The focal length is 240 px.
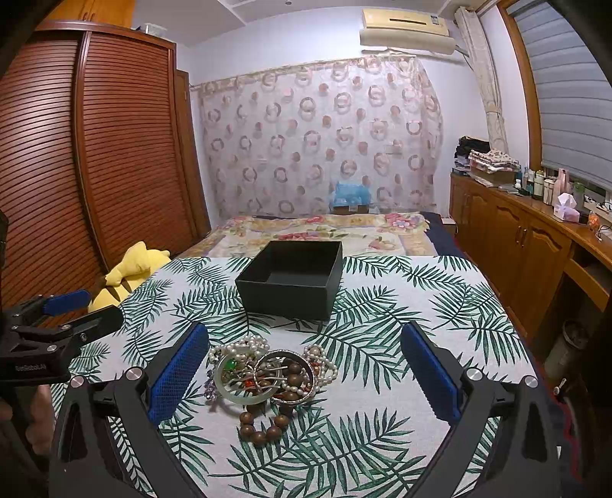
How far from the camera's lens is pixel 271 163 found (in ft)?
6.846

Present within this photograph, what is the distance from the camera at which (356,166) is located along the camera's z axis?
6.541 feet

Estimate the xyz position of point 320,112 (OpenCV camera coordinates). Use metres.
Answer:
(0.138, -1.296, 1.816)

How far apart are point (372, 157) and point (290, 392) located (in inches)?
82.81

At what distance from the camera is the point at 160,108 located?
97.9 centimetres

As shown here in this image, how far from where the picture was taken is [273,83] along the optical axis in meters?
1.732

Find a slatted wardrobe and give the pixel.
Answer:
[96,153]

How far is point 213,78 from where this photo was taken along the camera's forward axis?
1.758 meters

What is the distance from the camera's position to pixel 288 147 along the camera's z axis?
1998 mm

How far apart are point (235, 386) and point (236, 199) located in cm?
230.0

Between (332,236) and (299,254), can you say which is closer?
(299,254)

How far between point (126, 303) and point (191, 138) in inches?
86.83

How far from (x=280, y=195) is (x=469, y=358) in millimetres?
2176

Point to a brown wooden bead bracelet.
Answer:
[264,423]

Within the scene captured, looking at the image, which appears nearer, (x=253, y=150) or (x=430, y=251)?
(x=430, y=251)

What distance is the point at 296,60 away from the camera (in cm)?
160.9

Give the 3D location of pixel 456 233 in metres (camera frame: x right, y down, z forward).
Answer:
(1.402, -0.232, 1.858)

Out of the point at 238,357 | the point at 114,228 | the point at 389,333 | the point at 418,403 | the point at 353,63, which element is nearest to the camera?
the point at 418,403

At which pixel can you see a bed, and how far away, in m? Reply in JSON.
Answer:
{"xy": [325, 230], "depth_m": 1.379}

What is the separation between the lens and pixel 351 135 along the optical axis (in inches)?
73.62
